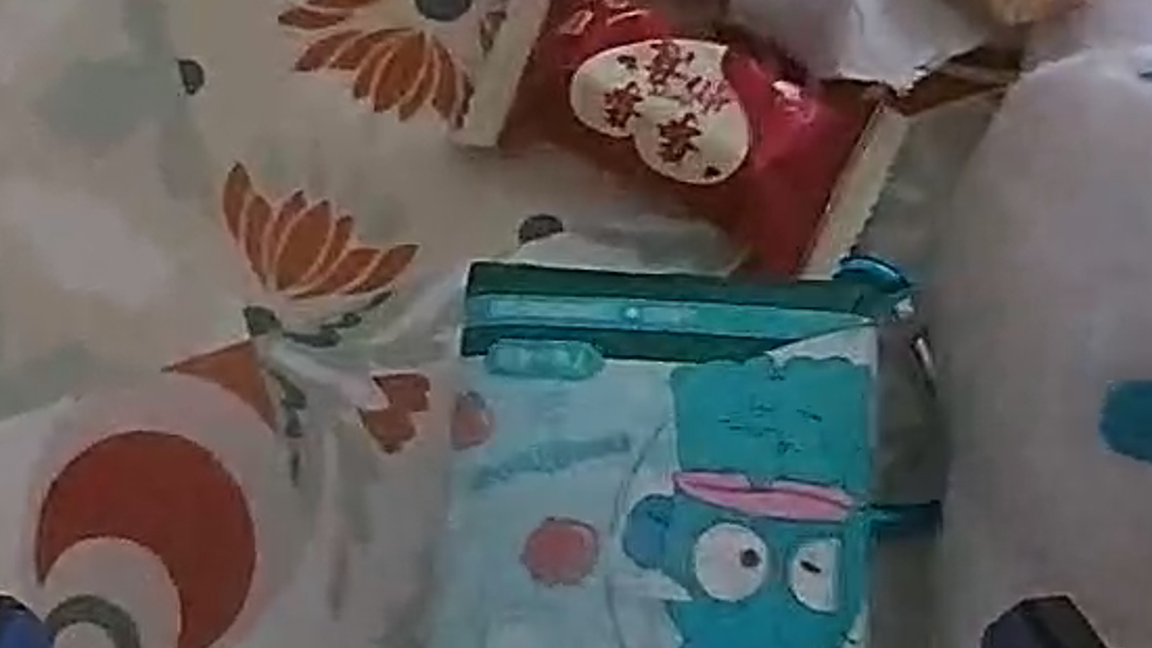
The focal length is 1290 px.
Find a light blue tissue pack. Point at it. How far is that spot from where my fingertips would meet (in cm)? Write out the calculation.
Where the fingertips would meet: pixel (511, 599), depth ≈ 13.1 cm
Light blue tissue pack: pixel (653, 554), depth ≈ 14.4 cm
Forward = object depth − fingertip depth = 14.4 − 13.1 = 1.3 cm
Right of the fingertips ≈ 1.6 cm
Down from the fingertips ≈ -0.2 cm
Distance = √(forward² + right² + down²) = √(1.3² + 1.6² + (-0.2)²) = 2.1 cm
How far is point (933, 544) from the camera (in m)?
0.17
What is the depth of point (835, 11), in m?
0.19
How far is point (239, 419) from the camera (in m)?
0.18
